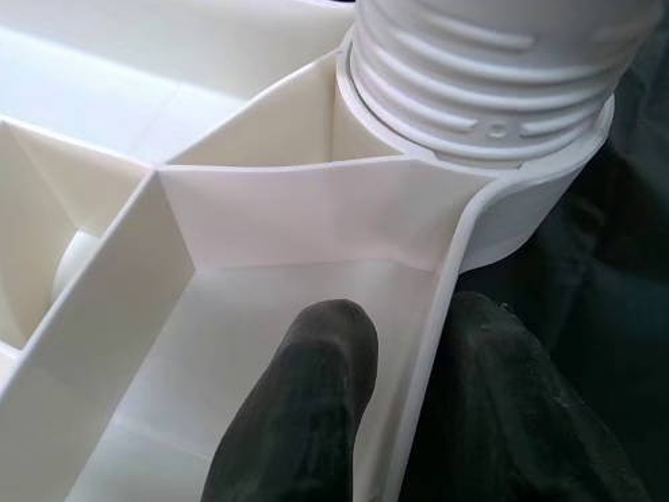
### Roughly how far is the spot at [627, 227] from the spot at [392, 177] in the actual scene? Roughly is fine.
76 millimetres

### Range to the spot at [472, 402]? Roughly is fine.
68 millimetres

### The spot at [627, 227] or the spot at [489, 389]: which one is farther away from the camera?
the spot at [627, 227]

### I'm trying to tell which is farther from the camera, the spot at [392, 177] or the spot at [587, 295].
the spot at [587, 295]

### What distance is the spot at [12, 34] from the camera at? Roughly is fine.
196 millimetres

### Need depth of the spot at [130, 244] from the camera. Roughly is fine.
117 millimetres

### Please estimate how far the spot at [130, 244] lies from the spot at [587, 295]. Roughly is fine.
108 millimetres

